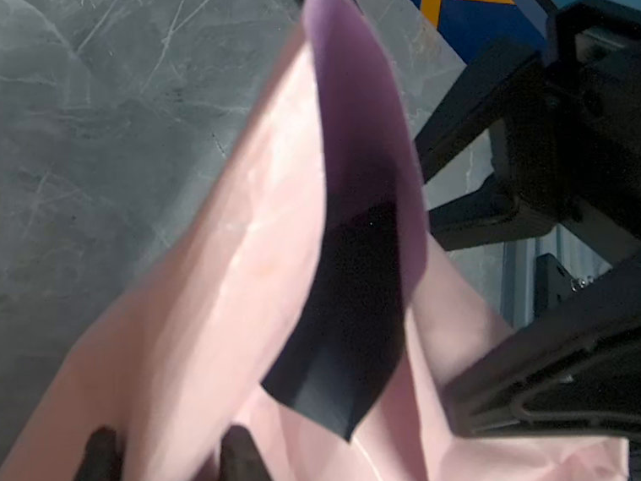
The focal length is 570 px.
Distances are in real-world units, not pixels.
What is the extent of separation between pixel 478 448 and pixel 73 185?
17.6cm

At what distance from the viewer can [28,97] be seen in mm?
231

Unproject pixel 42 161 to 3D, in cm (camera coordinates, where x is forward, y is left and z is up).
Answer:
(22.8, 12.2, 3.1)

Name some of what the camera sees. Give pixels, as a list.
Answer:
- gift box [343, 341]

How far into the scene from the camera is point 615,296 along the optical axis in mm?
140

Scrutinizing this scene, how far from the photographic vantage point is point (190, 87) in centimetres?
31.1

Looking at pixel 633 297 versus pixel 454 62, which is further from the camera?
pixel 454 62

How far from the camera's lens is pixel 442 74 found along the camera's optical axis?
0.561 m

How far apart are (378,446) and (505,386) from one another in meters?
0.033

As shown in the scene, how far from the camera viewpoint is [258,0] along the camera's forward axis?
39.1 centimetres

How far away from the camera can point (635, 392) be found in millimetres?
163

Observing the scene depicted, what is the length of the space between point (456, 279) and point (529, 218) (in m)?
0.060

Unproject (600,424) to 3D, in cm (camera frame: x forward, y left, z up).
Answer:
(16.1, -6.0, -3.7)

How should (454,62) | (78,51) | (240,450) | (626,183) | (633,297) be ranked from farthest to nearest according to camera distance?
(454,62) → (78,51) → (626,183) → (633,297) → (240,450)

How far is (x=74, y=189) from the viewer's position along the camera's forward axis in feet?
0.776

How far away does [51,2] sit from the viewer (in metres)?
0.257

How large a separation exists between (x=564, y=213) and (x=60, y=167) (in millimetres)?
194

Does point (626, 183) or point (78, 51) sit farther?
point (78, 51)
